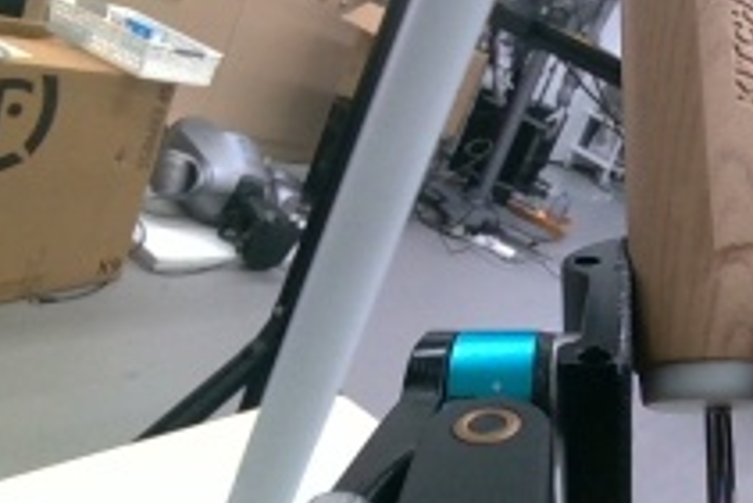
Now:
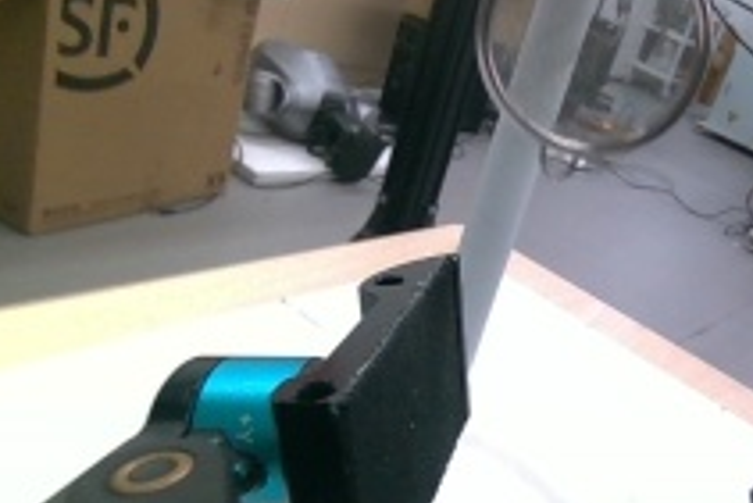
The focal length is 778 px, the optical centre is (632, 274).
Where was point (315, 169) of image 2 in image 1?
[224, 255]
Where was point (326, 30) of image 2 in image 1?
[255, 107]
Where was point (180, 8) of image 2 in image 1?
[83, 93]
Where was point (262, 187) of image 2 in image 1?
[162, 273]
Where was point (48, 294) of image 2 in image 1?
out of view
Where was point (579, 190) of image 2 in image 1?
[507, 282]
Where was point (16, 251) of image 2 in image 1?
out of view
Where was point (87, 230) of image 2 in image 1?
out of view
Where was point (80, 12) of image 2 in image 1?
out of view
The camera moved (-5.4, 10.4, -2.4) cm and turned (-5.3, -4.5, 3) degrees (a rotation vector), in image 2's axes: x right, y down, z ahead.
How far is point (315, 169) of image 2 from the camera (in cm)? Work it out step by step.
Same point in image 1: (224, 255)
Lens distortion: small
With the camera's turn undone = (224, 255) rotated by (5.3, 4.5, -3) degrees = (295, 204)
Parallax in y = 204 − 169 = 35 px
Pixels from centre = 204 − 274 = -70 px
Depth = (focal length × move down − pixels from centre × move ahead) / parallax = (778 × 10.4 − (-70) × (-2.4)) / 35 = (8091.2 − 168) / 35 = 7923.2 / 35 = 226.4 cm
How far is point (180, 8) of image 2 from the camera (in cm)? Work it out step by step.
Same point in image 1: (83, 93)
Lens distortion: small
With the camera's turn undone = (83, 93) rotated by (5.3, 4.5, -3) degrees = (148, 54)
Parallax in y = 54 − 8 = 46 px
Pixels from centre = 54 − 274 = -220 px
Depth = (focal length × move down − pixels from centre × move ahead) / parallax = (778 × 10.4 − (-220) × (-2.4)) / 46 = (8091.2 − 528) / 46 = 7563.2 / 46 = 164.4 cm
